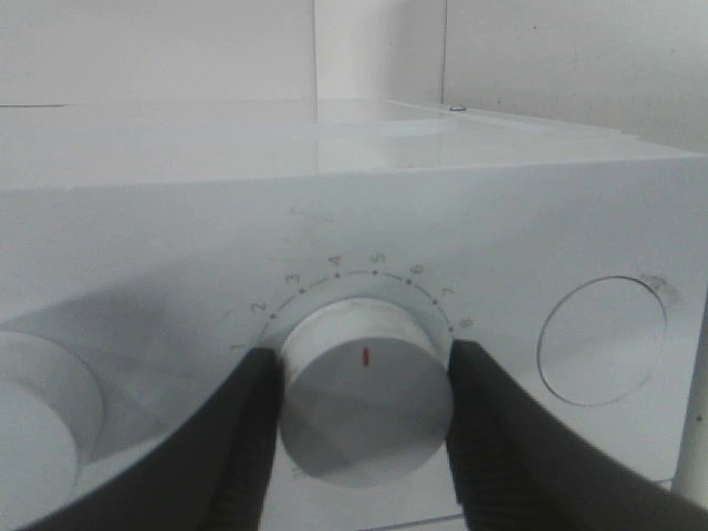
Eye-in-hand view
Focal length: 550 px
- Roughly how far is point <322, 27> from point <184, 305> in the actual scene? Measure in mm.
- Looks like 720 millimetres.
- Roughly how far is point <264, 511> from point <311, 471> in the actual scene? Measure in mm.
- Looks like 27 millimetres.
- Roughly how far is point <499, 306> from point <404, 165> in the actual scene? Measure in mm.
- Looks like 40 millimetres.
